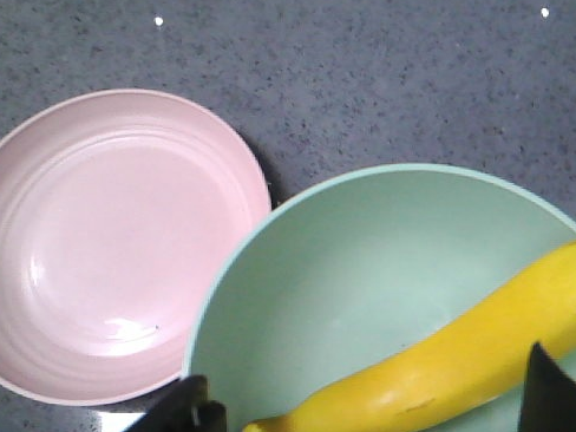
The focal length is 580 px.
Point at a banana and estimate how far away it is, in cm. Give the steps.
Location: (480, 352)
Edges: (437, 332), (479, 406)
Size in pixels = √((479 − 437)² + (406 − 332)²) = 85 px
True size ≈ 3.9 cm
Distance = focal length × true size ÷ size in pixels = 580 × 3.9 ÷ 85 = 26.6 cm
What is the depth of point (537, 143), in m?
0.38
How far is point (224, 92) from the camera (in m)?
0.40
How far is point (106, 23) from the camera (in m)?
0.43
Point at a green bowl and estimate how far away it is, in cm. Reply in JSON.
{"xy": [361, 269], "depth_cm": 31.9}
